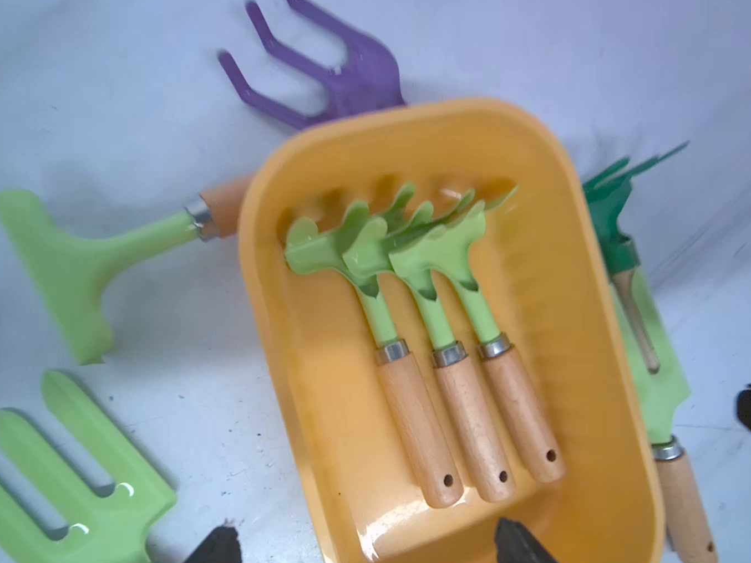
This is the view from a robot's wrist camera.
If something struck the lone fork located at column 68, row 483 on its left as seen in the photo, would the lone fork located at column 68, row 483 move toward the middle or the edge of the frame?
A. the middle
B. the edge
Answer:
A.
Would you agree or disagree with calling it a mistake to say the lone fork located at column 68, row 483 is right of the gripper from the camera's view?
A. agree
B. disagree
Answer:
A.
